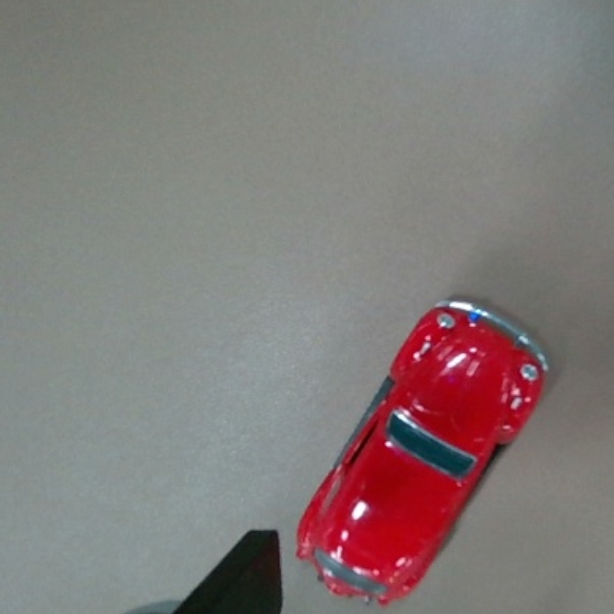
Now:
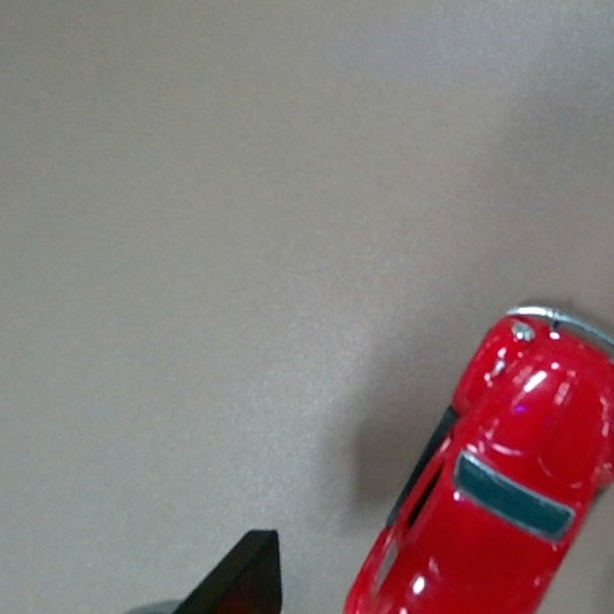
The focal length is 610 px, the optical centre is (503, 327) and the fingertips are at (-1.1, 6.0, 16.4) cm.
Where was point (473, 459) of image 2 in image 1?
[402, 417]
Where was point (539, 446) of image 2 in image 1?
[452, 409]
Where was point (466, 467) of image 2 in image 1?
[396, 422]
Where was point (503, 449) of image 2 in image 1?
[425, 411]
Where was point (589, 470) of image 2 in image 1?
[490, 428]
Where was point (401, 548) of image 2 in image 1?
[343, 484]
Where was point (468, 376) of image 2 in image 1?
[402, 353]
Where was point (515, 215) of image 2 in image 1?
[449, 227]
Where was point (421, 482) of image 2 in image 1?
[361, 434]
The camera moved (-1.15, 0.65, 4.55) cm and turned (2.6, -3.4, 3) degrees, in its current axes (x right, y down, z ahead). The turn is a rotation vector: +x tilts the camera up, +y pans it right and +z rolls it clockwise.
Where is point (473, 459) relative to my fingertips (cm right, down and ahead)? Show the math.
Match in image 1: (402, 417)
Lens distortion: small
Corrected for the turn = (402, 417) rotated by (-2.6, 3.4, -3) degrees = (444, 449)
Disparity in x = 444 − 473 = -29 px
Pixels from centre = 444 − 503 = -59 px
Depth = (focal length × move right − pixels from centre × move ahead) / disparity = (610 × (-1.15) − (-59) × 4.55) / (-29) = (-701.5 − (-268.45)) / (-29) = -433.05 / (-29) = 14.9 cm
Right of the camera = (x − centre x) × depth / focal length = (473 − 503) × 14.9 / 610 = -0.7 cm
Down from the camera = (y − centre y) × depth / focal length = (459 − 327) × 14.9 / 610 = 3.2 cm
Offset = (right, down, depth) − fingertips = (-0.7, 3.2, 14.9) − (-1.1, 6.0, 16.4) = (0.4, -2.8, -1.5) cm
Between the fingers? no
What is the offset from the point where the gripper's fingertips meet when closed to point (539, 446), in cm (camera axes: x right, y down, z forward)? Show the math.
Match in image 1: (452, 409)
Lens distortion: small
Corrected for the turn = (452, 409) rotated by (-2.6, 3.4, -3) degrees = (493, 439)
Disparity in x = 493 − 539 = -46 px
Pixels from centre = 493 − 503 = -10 px
Depth = (focal length × move right − pixels from centre × move ahead) / disparity = (610 × (-1.15) − (-10) × 4.55) / (-46) = (-701.5 − (-45.5)) / (-46) = -656 / (-46) = 14.3 cm
Right of the camera = (x − centre x) × depth / focal length = (539 − 503) × 14.3 / 610 = 0.8 cm
Down from the camera = (y − centre y) × depth / focal length = (446 − 327) × 14.3 / 610 = 2.8 cm
Offset = (right, down, depth) − fingertips = (0.8, 2.8, 14.3) − (-1.1, 6.0, 16.4) = (1.9, -3.2, -2.1) cm
Between the fingers? no
